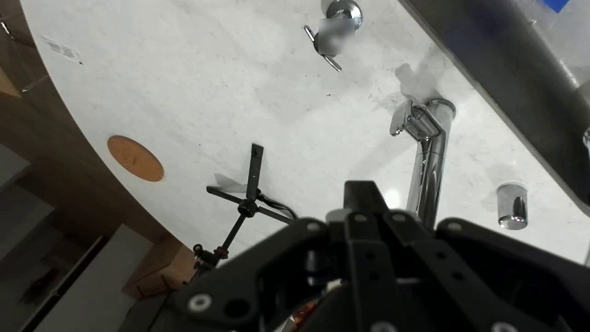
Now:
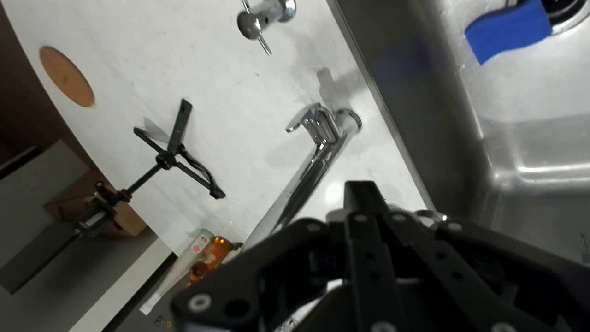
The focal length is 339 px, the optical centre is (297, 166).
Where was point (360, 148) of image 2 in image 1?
[458, 134]
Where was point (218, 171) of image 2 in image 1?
[299, 205]
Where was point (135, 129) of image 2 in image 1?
[208, 188]
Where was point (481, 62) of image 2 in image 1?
[557, 10]
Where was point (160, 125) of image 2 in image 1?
[232, 177]
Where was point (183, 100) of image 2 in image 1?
[253, 145]
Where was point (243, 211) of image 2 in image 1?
hidden
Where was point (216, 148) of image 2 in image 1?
[294, 182]
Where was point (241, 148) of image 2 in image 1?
[321, 174]
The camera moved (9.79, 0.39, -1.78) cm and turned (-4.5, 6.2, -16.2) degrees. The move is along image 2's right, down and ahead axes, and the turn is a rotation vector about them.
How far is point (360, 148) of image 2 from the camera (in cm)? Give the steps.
Match in image 1: (458, 134)
Lens distortion: small
With the camera's turn undone = (458, 134) rotated by (4.5, -6.2, 16.2) degrees = (422, 149)
Shift in x = 422 - 360 = 62 px
Pixels from centre = 422 - 297 = 125 px
Depth = (focal length · move right - pixels from centre · move ahead) / shift = (339 · 9.79 - 125 · (-1.78)) / 62 = (3318.81 - (-222.5)) / 62 = 3541.31 / 62 = 57.1 cm
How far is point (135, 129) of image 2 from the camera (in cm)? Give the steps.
Match in image 1: (208, 188)
Lens distortion: small
With the camera's turn undone = (208, 188) rotated by (4.5, -6.2, 16.2) degrees = (169, 130)
Shift in x = 169 - 135 = 34 px
Pixels from centre = 169 - 297 = -128 px
Depth = (focal length · move right - pixels from centre · move ahead) / shift = (339 · 9.79 - (-128) · (-1.78)) / 34 = (3318.81 - 227.84) / 34 = 3090.97 / 34 = 90.9 cm
